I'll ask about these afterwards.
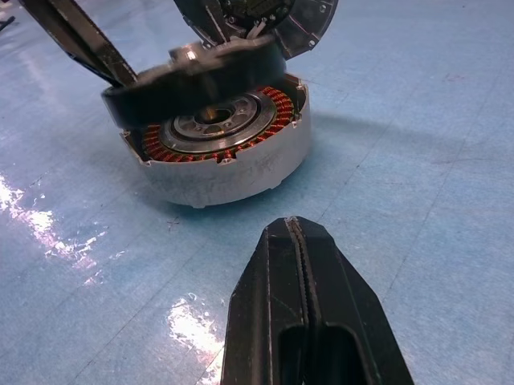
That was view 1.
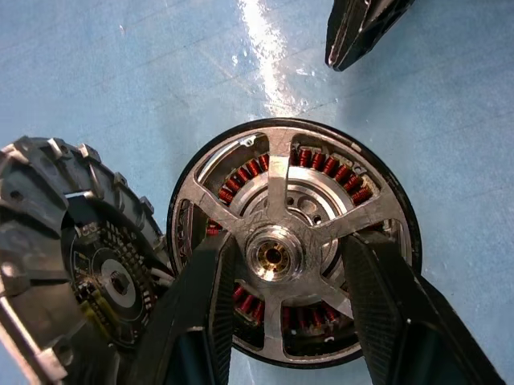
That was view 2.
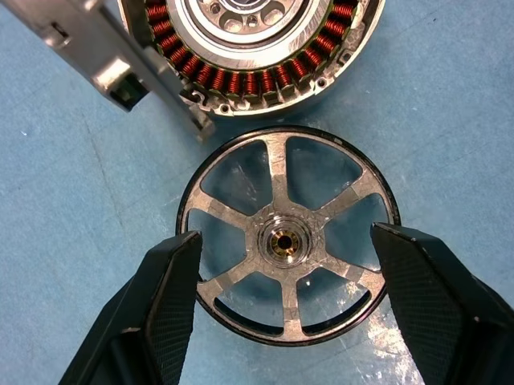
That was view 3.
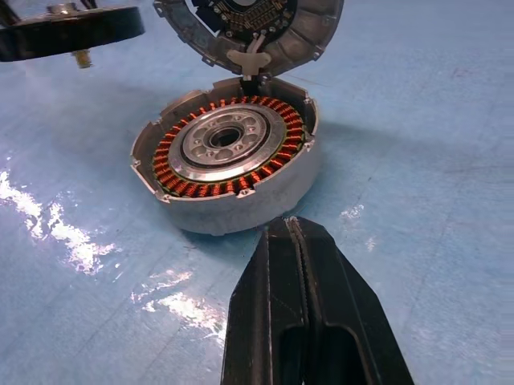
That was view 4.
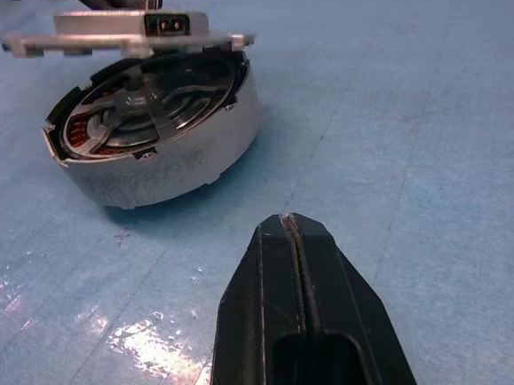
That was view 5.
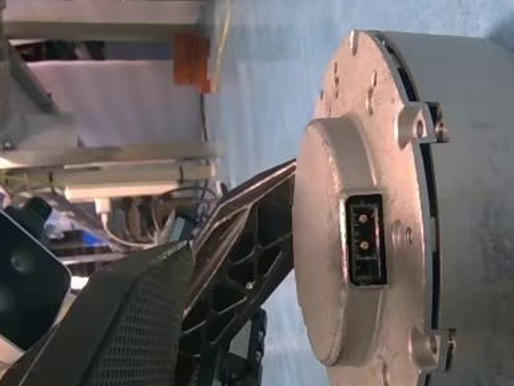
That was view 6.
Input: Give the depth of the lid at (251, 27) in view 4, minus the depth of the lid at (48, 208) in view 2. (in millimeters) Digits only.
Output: 89
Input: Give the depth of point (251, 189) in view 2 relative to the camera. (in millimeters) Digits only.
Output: 109
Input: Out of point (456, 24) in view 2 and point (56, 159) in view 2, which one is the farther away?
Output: point (456, 24) in view 2
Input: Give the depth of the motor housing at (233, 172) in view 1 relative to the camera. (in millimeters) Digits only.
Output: 134
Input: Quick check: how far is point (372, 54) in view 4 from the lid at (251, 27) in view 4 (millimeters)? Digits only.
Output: 116
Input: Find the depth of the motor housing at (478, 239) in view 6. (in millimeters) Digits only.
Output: 80
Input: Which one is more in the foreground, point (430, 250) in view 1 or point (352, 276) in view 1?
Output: point (352, 276) in view 1
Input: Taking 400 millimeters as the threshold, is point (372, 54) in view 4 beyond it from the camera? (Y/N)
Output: N
